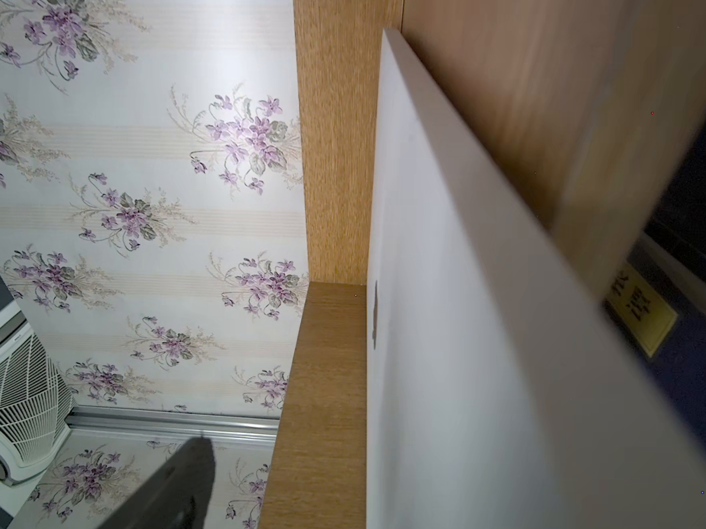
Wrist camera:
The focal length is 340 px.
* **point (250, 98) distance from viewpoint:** 38.7 centimetres
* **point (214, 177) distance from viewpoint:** 43.5 centimetres
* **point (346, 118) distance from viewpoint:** 27.0 centimetres
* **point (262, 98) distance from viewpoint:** 38.7 centimetres
